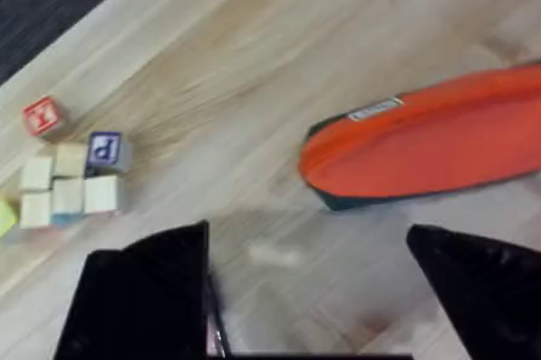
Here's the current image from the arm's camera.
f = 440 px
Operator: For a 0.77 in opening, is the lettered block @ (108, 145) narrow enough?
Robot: No.
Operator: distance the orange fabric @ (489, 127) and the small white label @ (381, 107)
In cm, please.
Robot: Roughly 7.0 cm.
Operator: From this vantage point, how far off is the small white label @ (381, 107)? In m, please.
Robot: Roughly 0.300 m.
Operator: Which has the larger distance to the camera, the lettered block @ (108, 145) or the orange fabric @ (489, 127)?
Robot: The lettered block.
